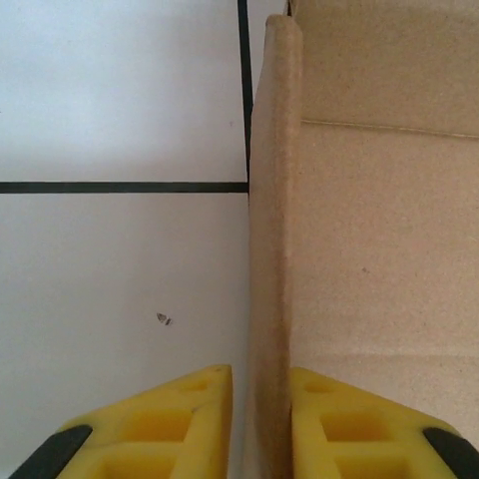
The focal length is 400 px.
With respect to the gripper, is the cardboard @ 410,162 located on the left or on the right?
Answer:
right
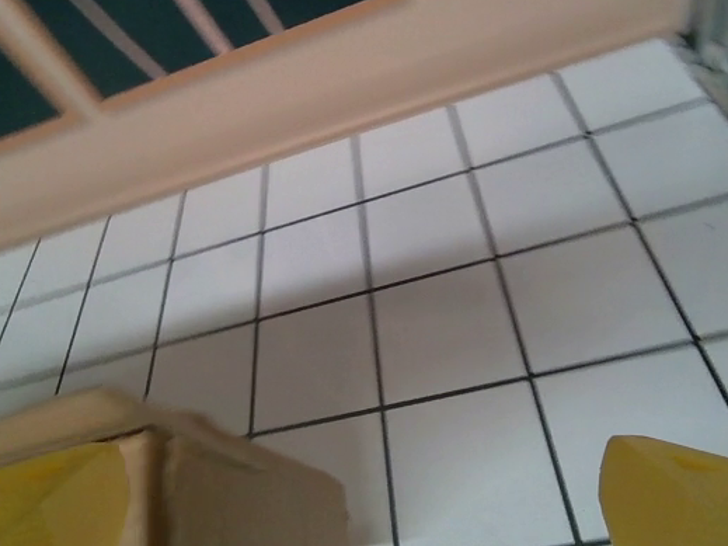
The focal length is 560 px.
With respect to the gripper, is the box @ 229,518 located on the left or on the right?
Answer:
left
